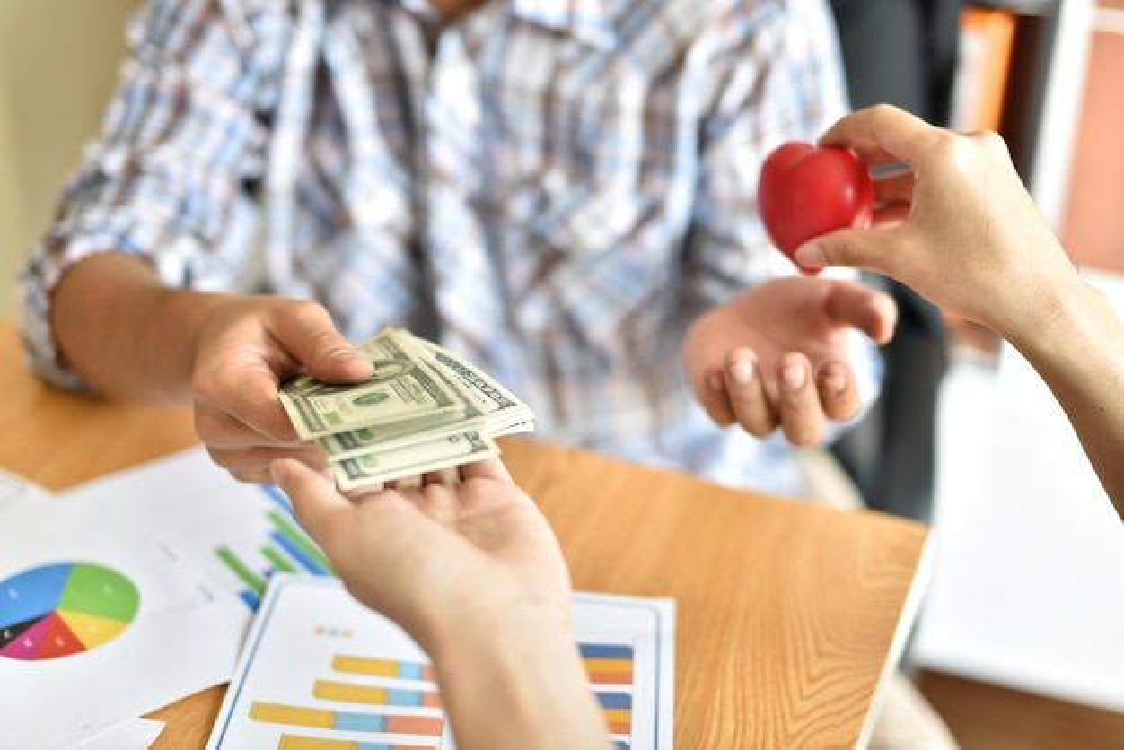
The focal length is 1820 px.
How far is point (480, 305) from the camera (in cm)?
166.5
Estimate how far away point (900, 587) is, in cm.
130.6
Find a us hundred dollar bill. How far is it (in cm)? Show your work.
Pixel: (374, 395)
Edges: (286, 408), (446, 383)
Size in pixels = √((446 − 286)² + (408 − 383)²) = 162 px
Physical size ≈ 10.5 cm
Depth = focal length × physical size / size in pixels = 1820 × 10.5 / 162 = 118.0 cm
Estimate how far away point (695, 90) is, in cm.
157.7
